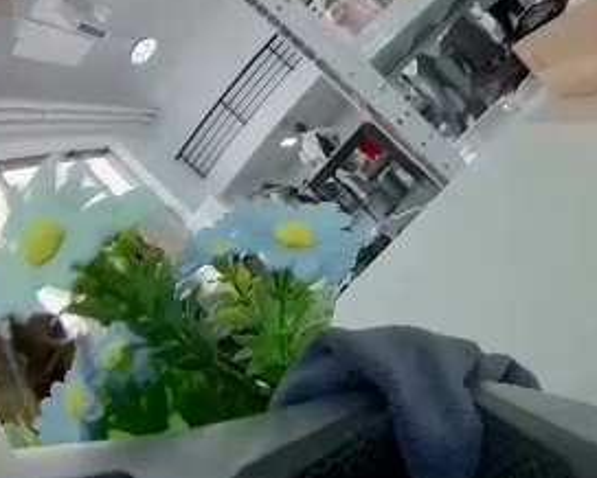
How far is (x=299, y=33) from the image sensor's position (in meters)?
0.56

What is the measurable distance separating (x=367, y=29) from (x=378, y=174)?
2.61 metres

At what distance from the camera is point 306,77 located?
21.657 ft

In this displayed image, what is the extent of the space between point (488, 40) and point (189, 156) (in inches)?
254.26

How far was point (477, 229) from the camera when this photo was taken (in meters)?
0.27

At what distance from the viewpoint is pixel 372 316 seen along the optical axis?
36.3 centimetres

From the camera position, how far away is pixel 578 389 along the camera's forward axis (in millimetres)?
90

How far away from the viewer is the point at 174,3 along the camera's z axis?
6.16 m

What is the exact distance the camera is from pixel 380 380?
87 mm

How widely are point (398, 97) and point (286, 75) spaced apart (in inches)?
271.58

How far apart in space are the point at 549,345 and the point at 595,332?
0.02m

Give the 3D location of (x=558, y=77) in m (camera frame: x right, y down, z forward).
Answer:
(0.249, -0.170, 0.242)

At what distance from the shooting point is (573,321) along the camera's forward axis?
0.365 feet

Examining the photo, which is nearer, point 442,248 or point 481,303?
point 481,303

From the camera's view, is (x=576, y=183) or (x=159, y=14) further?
(x=159, y=14)

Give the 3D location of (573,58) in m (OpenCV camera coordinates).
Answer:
(0.226, -0.165, 0.198)

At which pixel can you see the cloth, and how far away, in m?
(424, 404), 0.079 m

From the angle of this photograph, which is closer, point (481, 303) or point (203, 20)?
point (481, 303)
